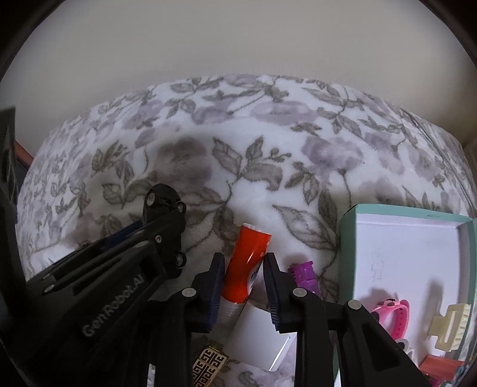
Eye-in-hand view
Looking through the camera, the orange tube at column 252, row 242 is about 4.2 inches away.
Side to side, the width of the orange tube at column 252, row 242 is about 0.7 inches.
